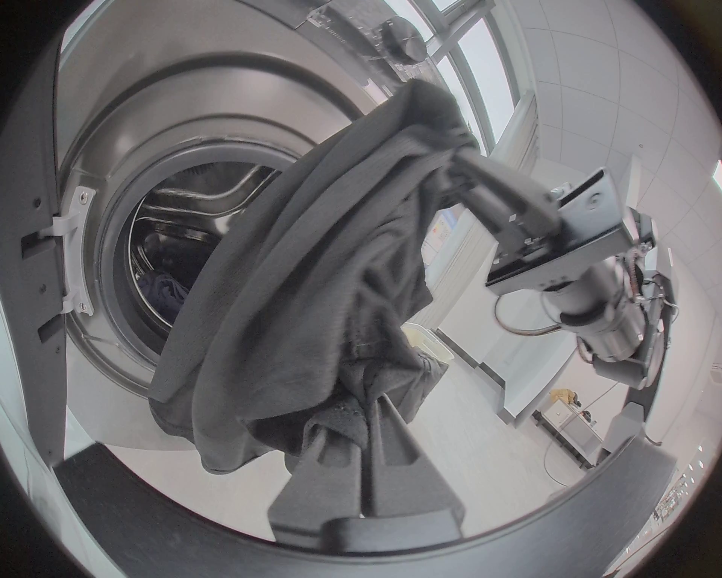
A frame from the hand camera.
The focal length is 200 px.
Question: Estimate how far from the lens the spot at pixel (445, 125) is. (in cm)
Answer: Around 7.6 centimeters.

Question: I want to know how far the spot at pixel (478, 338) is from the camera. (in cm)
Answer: Around 209.6 centimeters.

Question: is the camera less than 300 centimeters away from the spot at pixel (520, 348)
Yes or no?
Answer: Yes.

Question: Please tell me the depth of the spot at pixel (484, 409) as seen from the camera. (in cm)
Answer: Around 125.5 centimeters.

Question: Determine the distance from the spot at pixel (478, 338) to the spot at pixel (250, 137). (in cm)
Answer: Around 260.2 centimeters.

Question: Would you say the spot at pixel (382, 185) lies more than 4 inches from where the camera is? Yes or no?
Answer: No.

